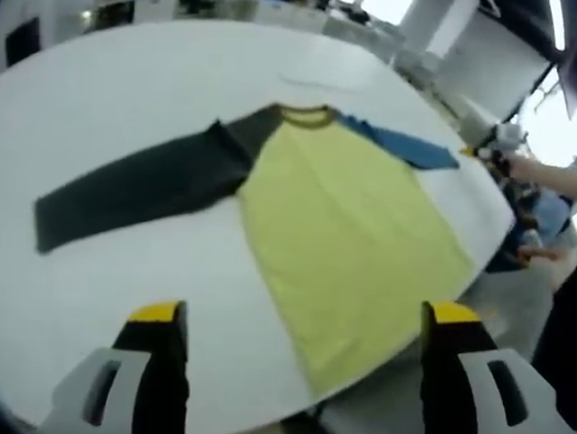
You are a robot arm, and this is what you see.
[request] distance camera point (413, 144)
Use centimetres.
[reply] 51.8 centimetres.
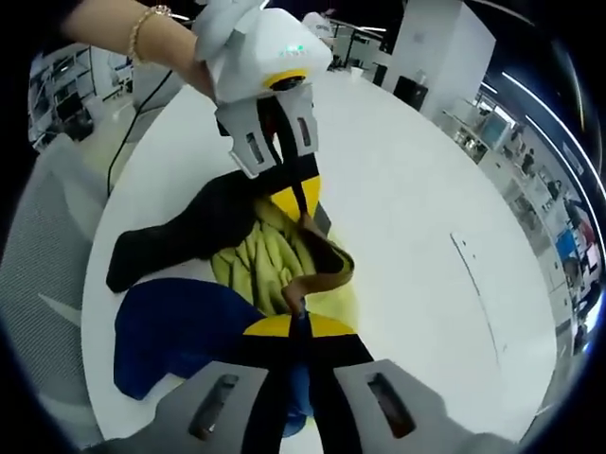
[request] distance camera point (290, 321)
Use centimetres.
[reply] 10.0 centimetres.
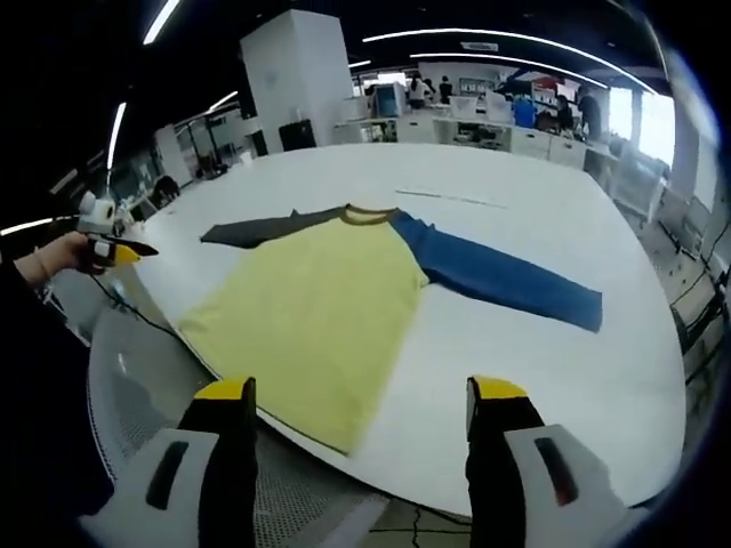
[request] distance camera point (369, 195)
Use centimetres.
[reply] 60.7 centimetres.
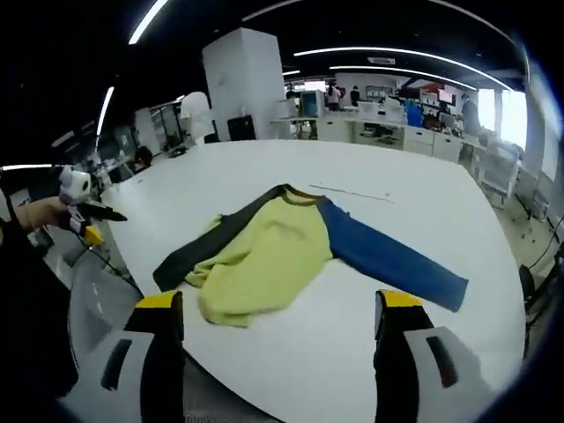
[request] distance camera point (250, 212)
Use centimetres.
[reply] 50.4 centimetres.
